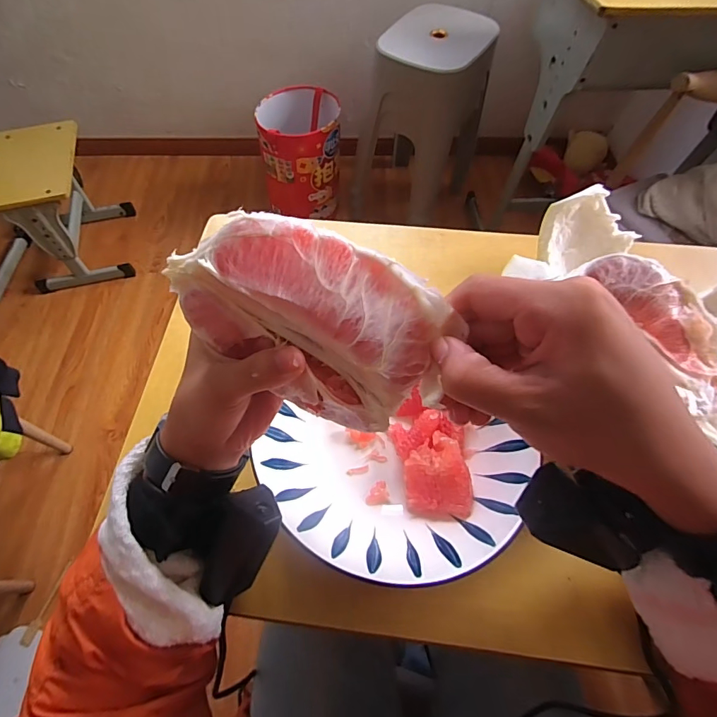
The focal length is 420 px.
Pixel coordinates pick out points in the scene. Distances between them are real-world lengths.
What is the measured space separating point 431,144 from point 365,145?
222 mm

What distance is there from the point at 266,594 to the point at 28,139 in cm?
143.6

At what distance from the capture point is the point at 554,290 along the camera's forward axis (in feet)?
0.536

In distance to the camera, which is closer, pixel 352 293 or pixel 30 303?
pixel 352 293

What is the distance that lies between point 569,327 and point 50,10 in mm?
1743

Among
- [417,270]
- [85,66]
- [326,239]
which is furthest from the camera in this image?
[85,66]

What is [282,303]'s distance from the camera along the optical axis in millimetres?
186

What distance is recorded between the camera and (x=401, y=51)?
1.022 metres

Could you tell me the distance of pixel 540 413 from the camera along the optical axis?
0.172 meters

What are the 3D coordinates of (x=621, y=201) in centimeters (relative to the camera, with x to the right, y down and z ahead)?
(61.0, -37.4, 102.3)

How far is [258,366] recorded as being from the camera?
0.646 feet

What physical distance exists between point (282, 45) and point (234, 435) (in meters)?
1.565

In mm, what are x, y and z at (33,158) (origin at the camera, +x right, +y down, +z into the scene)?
(-913, -563, 1067)

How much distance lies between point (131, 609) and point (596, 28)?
114.1 centimetres

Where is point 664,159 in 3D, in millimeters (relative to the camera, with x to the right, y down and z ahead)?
(919, -612, 1323)

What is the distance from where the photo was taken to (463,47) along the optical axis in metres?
1.033

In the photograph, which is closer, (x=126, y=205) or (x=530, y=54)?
(x=530, y=54)

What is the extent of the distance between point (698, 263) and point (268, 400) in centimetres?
52.4

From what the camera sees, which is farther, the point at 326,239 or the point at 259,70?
the point at 259,70

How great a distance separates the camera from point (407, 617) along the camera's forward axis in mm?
317

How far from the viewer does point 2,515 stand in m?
1.034

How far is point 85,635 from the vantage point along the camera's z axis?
234 mm

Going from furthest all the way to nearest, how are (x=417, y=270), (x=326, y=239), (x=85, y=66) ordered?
(x=85, y=66), (x=417, y=270), (x=326, y=239)
